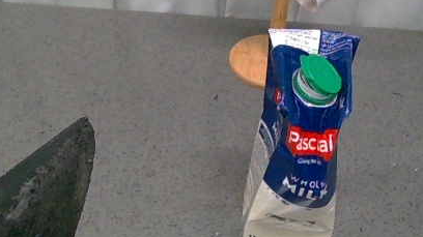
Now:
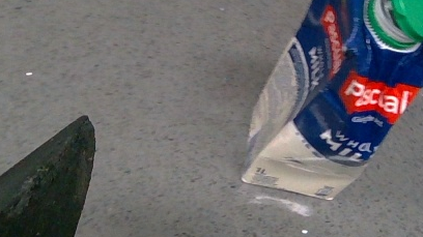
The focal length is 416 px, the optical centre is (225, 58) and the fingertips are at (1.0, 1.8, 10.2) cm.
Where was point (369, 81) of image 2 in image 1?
[303, 130]
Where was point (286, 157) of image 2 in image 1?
[266, 214]
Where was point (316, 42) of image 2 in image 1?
[274, 118]
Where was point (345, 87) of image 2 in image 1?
[288, 137]
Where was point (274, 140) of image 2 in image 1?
[254, 200]
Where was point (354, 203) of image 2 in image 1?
out of view
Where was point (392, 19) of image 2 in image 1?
[307, 84]
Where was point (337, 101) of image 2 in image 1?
[286, 151]
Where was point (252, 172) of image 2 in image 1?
out of view
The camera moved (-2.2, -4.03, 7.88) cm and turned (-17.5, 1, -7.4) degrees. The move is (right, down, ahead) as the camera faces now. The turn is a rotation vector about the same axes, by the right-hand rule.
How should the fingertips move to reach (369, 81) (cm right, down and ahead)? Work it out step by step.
Match in image 1: (303, 130)
Lens distortion: small
Without the rotation = (303, 130) rotated by (17.5, -1, 7.4) degrees = (293, 11)
Shift in x = 293 - 369 = -76 px
Pixels from centre = 293 - 225 = 68 px
Depth = (focal length · move right - pixels from centre · move ahead) / shift = (416 · (-2.2) - 68 · 7.88) / (-76) = (-915.2 - 535.84) / (-76) = -1451.04 / (-76) = 19.1 cm
Right of the camera = (x - centre x) · depth / focal length = (369 - 225) · 19.1 / 416 = 6.6 cm
Down from the camera = (y - centre y) · depth / focal length = (81 - 58) · 19.1 / 416 = 1.1 cm
From the fingertips = (right, down, depth) - fingertips = (6.6, 1.1, 19.1) - (1.0, 1.8, 10.2) = (5.6, -0.7, 8.9) cm
Between the fingers? no
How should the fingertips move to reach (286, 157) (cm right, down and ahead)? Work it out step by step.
Match in image 1: (266, 214)
Lens distortion: small
Without the rotation = (266, 214) rotated by (17.5, -1, 7.4) degrees = (245, 84)
Shift in y = 84 - 157 = -73 px
Pixels from centre = 84 - 58 = 26 px
Depth = (focal length · move down - pixels from centre · move ahead) / shift = (416 · (-4.03) - 26 · 7.88) / (-73) = (-1676.48 - 204.88) / (-73) = -1881.36 / (-73) = 25.8 cm
Right of the camera = (x - centre x) · depth / focal length = (286 - 225) · 25.8 / 416 = 3.8 cm
Down from the camera = (y - centre y) · depth / focal length = (157 - 58) · 25.8 / 416 = 6.1 cm
From the fingertips = (right, down, depth) - fingertips = (3.8, 6.1, 25.8) - (1.0, 1.8, 10.2) = (2.8, 4.3, 15.6) cm
Between the fingers? no
